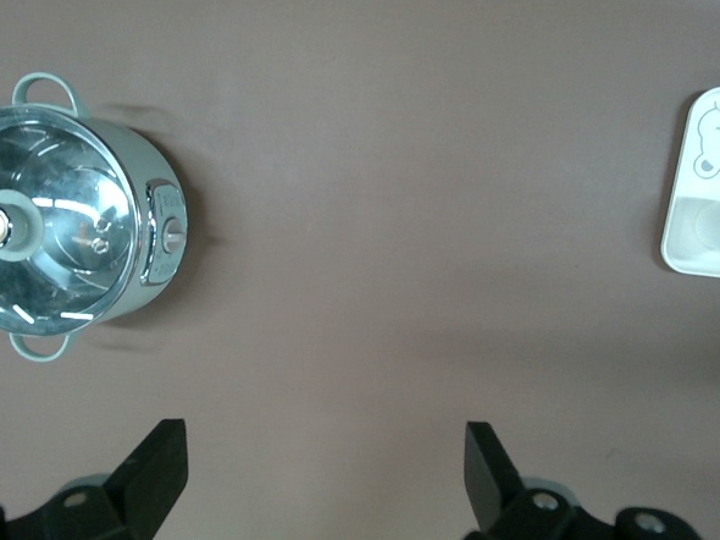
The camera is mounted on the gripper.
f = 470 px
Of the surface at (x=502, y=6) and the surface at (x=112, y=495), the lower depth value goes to the surface at (x=112, y=495).
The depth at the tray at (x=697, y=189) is 574 mm.
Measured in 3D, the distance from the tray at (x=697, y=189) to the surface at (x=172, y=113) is 658 mm.
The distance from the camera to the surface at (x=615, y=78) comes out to 566 mm.
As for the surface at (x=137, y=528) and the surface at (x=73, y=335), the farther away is the surface at (x=73, y=335).
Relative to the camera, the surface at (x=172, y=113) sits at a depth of 598 mm.
